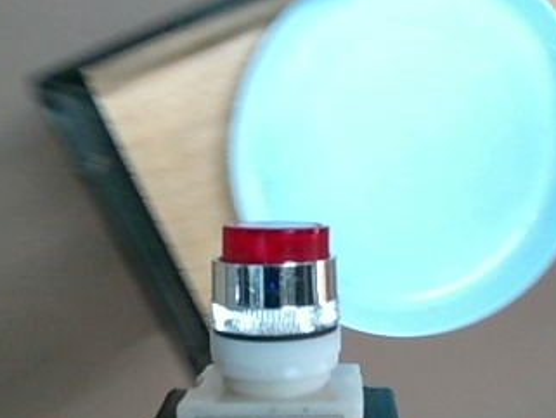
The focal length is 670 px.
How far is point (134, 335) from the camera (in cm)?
47.7
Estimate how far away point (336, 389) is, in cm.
14.0
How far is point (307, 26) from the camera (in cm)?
30.0
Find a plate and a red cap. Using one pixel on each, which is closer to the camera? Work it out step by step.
Plate: at (414, 104), depth ≈ 33.1 cm
Red cap: at (250, 241), depth ≈ 13.9 cm
Compare the depths: 13.9 < 33.1
Closer to the camera: red cap
